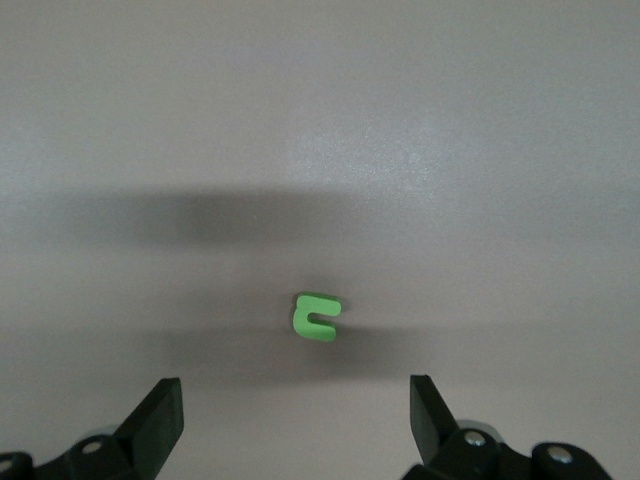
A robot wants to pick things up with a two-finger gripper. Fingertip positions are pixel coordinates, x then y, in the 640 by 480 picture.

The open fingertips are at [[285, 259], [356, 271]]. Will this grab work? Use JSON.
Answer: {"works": false, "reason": "misses"}

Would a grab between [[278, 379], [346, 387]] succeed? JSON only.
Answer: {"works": false, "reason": "misses"}

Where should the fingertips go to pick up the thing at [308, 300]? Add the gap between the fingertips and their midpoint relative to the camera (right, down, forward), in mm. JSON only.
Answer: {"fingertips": [[275, 307], [355, 322]], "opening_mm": 45, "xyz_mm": [-4, 40, 213]}

